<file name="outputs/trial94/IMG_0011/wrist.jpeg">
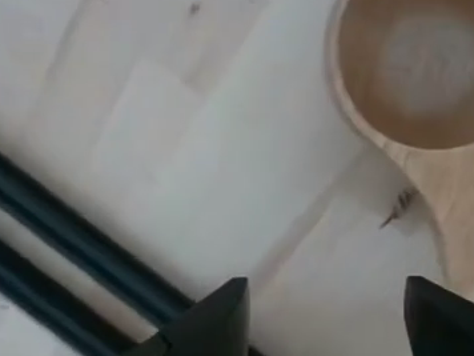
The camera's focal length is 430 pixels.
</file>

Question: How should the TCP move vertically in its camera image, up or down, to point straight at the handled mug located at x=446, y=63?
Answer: up

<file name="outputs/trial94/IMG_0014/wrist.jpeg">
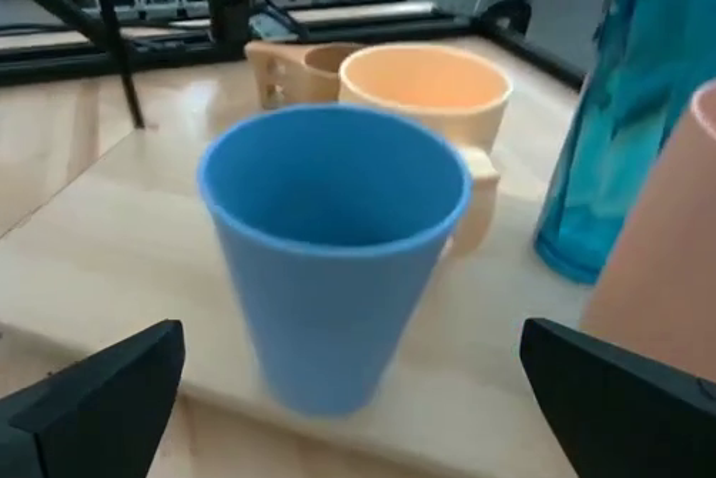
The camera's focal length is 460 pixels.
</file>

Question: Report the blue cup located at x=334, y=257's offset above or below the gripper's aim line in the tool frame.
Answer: up 14 mm

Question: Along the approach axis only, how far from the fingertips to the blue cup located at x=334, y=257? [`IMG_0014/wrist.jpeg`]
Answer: 16 mm

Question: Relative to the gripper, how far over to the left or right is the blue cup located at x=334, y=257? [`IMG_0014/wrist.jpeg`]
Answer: left 4 mm

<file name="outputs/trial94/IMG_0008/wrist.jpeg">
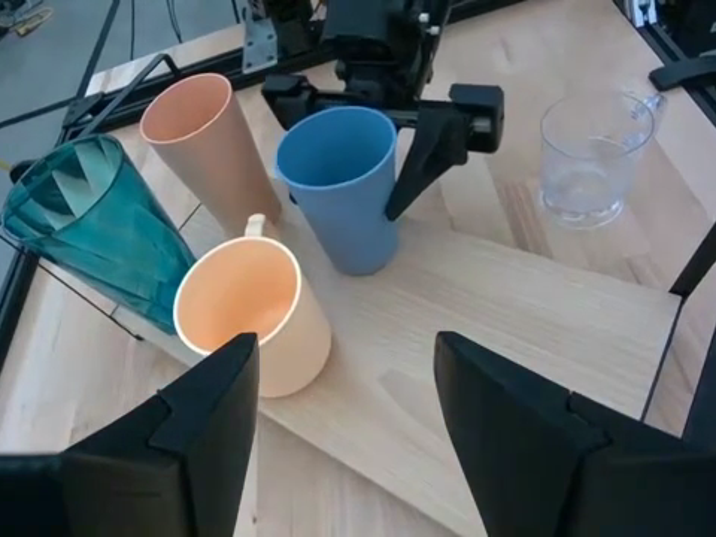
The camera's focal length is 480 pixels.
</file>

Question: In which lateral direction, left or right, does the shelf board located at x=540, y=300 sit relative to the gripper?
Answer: right

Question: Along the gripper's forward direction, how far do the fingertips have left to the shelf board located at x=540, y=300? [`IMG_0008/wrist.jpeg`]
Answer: 204 mm

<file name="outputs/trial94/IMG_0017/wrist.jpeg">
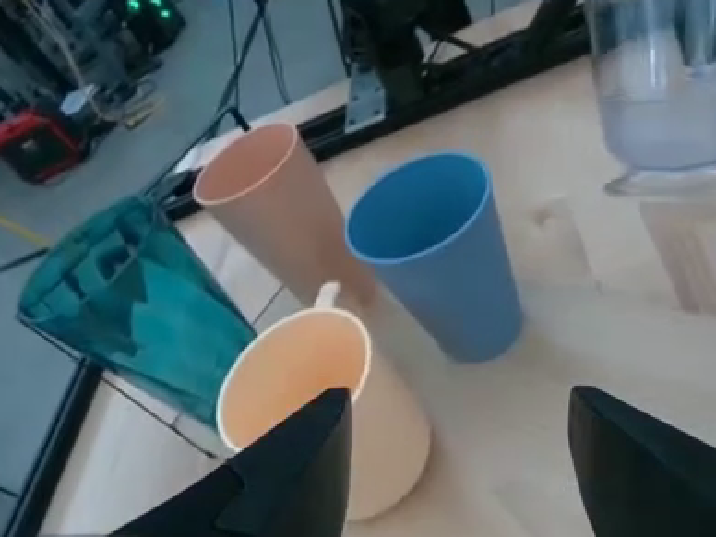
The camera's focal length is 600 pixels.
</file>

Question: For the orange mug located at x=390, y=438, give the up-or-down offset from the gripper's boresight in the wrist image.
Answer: down 98 mm

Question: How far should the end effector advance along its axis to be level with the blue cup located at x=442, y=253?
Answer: 176 mm

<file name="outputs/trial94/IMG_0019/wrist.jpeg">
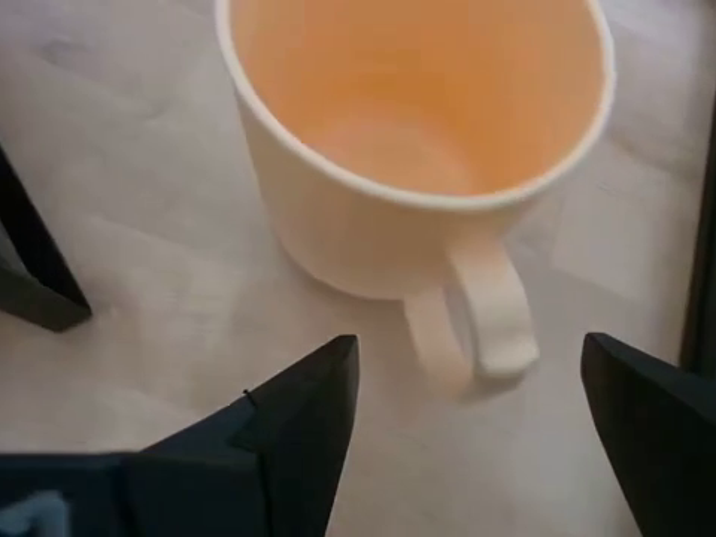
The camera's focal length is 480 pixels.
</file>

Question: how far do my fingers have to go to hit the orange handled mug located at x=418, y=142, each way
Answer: left 12 mm, then up 37 mm, then forward 93 mm

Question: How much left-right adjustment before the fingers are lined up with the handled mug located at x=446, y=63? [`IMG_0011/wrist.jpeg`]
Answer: right 67 mm

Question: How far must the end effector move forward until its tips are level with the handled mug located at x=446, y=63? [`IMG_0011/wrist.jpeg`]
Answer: 129 mm

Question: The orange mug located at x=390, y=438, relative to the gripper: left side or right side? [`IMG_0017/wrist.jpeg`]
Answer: left

